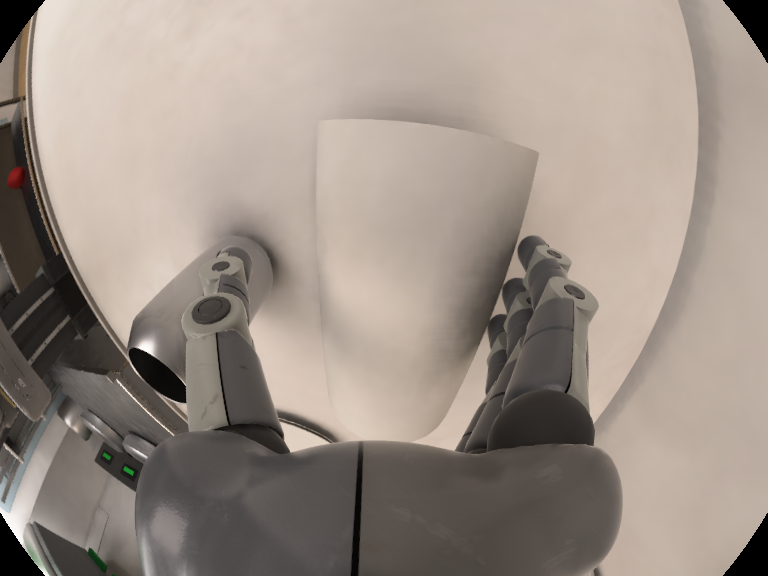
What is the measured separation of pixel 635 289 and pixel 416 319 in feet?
1.25

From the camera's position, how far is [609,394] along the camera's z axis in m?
0.42

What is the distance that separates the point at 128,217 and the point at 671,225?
0.73 meters

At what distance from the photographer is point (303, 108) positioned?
0.597 ft

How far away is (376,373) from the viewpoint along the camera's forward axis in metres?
0.16

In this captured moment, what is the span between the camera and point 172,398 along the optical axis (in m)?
0.15

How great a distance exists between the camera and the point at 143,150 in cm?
18.4

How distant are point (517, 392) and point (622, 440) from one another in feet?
2.61

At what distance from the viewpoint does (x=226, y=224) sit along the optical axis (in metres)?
0.24

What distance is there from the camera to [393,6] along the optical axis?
5.13 inches

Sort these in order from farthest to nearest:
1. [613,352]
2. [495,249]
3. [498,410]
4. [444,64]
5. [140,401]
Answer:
[140,401] > [613,352] > [444,64] > [495,249] > [498,410]

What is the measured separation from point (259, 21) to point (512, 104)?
234 mm

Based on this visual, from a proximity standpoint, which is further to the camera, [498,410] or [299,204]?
[299,204]

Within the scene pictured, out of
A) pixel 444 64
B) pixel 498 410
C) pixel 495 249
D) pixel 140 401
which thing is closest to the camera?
pixel 498 410

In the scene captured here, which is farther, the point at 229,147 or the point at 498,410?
the point at 229,147

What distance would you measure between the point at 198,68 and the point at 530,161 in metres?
0.29

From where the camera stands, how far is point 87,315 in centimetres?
39.4

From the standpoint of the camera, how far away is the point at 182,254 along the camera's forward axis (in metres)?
0.26

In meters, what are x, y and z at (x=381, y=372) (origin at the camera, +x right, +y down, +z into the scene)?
(-0.002, 0.052, 0.159)

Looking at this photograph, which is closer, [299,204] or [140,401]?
[299,204]

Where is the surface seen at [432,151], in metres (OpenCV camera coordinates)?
(0.018, -0.051, 0.090)

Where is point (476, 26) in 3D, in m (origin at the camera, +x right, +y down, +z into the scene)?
(0.076, -0.216, 0.136)

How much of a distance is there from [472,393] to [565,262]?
0.33 meters
